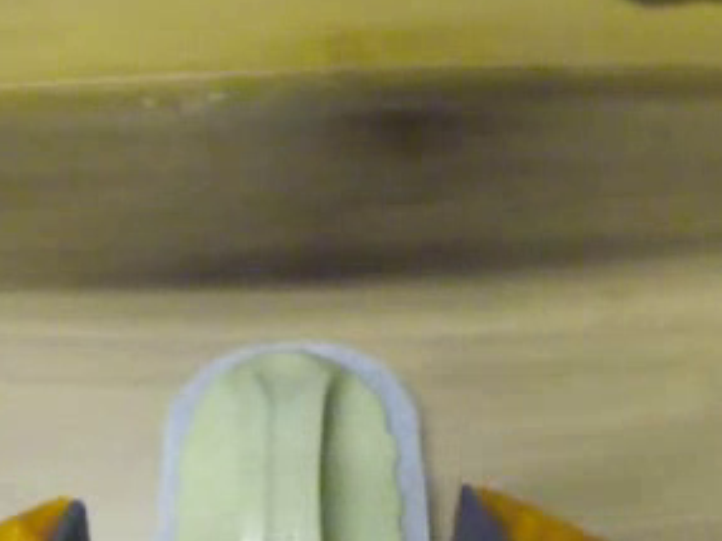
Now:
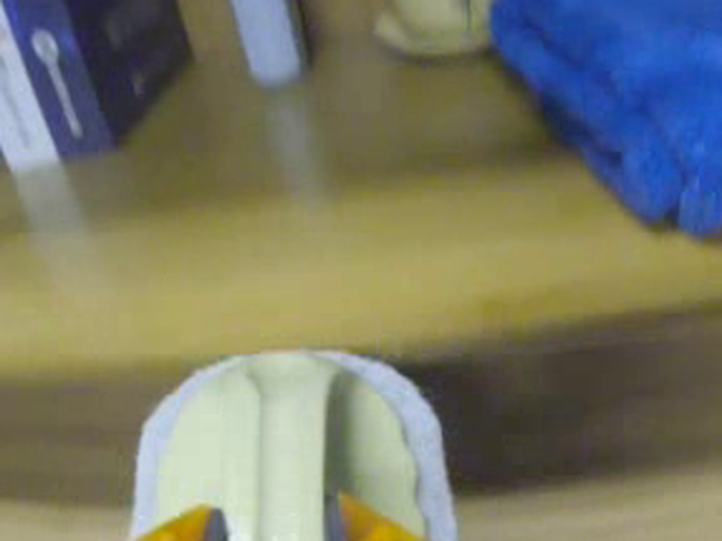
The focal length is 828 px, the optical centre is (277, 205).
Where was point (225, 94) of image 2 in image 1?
out of view
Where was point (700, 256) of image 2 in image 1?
[619, 11]
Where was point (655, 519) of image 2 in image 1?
[517, 327]
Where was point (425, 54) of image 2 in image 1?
out of view
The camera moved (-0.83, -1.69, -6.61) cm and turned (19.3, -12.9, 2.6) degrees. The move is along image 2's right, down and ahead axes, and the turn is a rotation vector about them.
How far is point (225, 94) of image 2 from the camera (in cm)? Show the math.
In image 1: out of view, so can't triangulate
Depth by eye ≈ 47.1 cm
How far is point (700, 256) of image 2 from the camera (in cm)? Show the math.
In image 1: (619, 11)
Lens distortion: too large to triangulate
Depth by eye ≈ 25.1 cm
